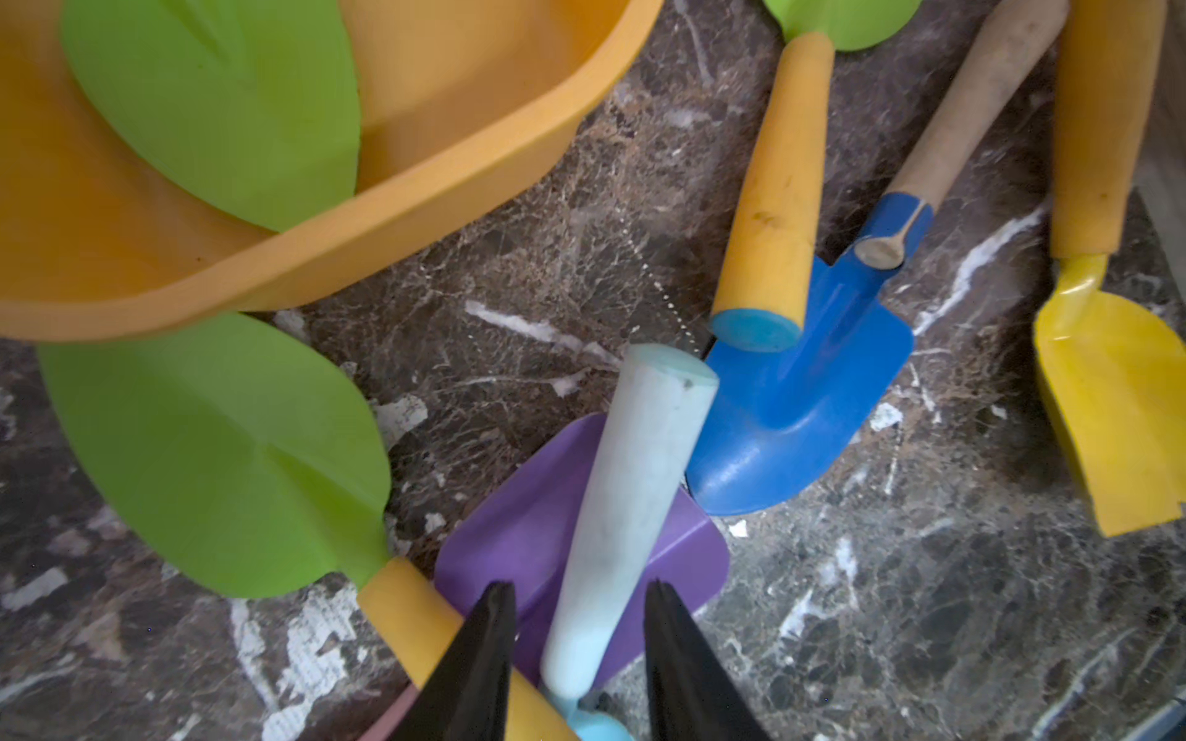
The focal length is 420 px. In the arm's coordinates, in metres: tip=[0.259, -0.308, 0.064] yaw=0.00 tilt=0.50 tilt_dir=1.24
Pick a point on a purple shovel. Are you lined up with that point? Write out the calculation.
Purple shovel: pixel (525, 519)
Where the gripper would land: (562, 549)
Offset right in the picture ≈ -0.011 m
Offset up in the picture ≈ 0.006 m
Picture right, in the arm's axes = (cos(yaw), sin(yaw)) = (cos(0.00), sin(0.00)) = (1.000, 0.000)
Picture up, in the arm's axes = (-sin(yaw), cos(yaw)) = (0.000, 1.000)
Move = offset right × picture right + offset up × picture up = -0.011 × (1.000, 0.000) + 0.006 × (0.000, 1.000) = (-0.011, 0.006) m
New position = tip + move = (0.259, -0.308) + (-0.011, 0.006) = (0.248, -0.302) m
Length of the move = √((-0.011)² + 0.006²) = 0.013 m
Lined up (within 0.02 m)? 0.013 < 0.02, so yes
